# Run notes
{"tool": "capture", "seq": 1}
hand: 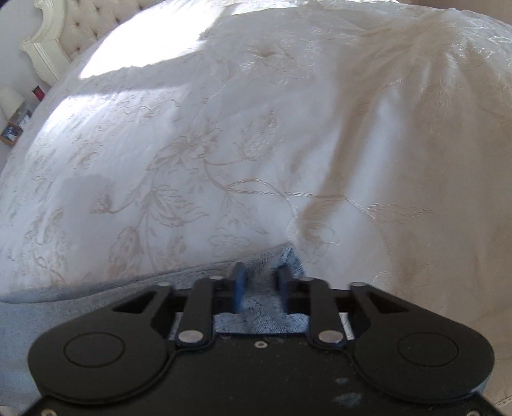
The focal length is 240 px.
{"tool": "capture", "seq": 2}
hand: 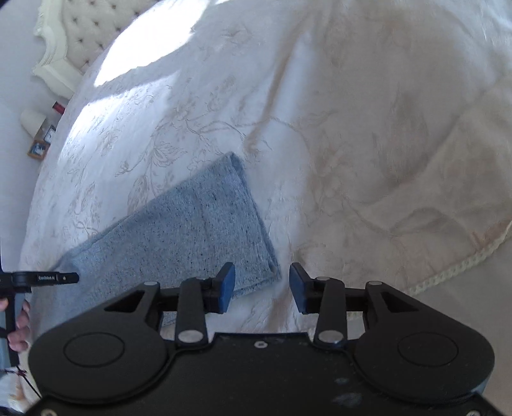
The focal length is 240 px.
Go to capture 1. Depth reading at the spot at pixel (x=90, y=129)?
0.356 metres from the camera.

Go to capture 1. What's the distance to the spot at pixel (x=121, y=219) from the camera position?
I'd estimate 0.240 metres.

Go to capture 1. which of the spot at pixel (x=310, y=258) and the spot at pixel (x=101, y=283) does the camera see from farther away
My answer is the spot at pixel (x=101, y=283).

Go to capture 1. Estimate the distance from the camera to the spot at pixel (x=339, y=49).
The depth is 0.279 metres.

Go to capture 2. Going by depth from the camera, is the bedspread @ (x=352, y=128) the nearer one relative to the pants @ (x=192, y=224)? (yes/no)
Yes.

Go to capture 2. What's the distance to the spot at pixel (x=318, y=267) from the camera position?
0.166 metres.

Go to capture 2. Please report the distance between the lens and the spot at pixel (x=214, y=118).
About 0.281 metres.

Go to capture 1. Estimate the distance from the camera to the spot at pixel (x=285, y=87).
The camera is 0.257 metres from the spot at pixel (x=285, y=87).

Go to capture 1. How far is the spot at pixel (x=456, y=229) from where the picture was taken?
Roughly 0.133 metres.

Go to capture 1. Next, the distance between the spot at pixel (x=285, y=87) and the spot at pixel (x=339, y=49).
Looks like 0.127 metres.

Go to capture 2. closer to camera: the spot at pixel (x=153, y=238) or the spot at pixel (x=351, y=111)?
The spot at pixel (x=351, y=111) is in front.

